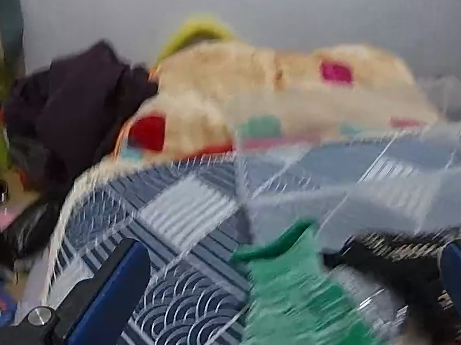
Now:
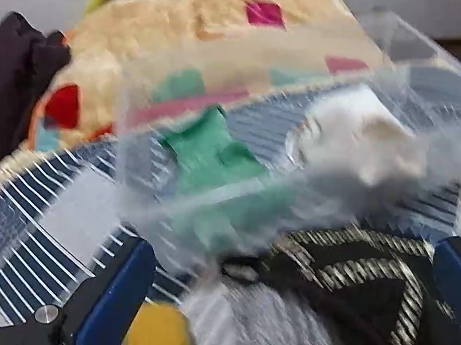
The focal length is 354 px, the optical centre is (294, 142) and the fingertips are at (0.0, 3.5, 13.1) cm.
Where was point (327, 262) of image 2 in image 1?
[396, 245]
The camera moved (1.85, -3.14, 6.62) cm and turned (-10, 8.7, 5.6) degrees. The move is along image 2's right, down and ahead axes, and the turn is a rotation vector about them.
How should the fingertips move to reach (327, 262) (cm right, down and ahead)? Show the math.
Match in image 1: (396, 245)
Lens distortion: small
With the camera's turn undone = (396, 245) rotated by (10, -8.7, -5.6) degrees = (343, 171)
Parallax in y = 171 - 262 = -91 px
Pixels from centre = 171 - 142 = 29 px
Depth = (focal length * move down - pixels from centre * move ahead) / parallax = (354 * (-3.14) - 29 * 6.62) / (-91) = (-1111.56 - 191.98) / (-91) = -1303.54 / (-91) = 14.3 cm
Right of the camera: about 1.4 cm
Down from the camera: about 5.1 cm
From the fingertips = (right, down, depth) - fingertips = (1.4, 5.1, 14.3) - (0.0, 3.5, 13.1) = (1.4, 1.6, 1.2) cm
If I closed now, would that point be between the fingertips? no
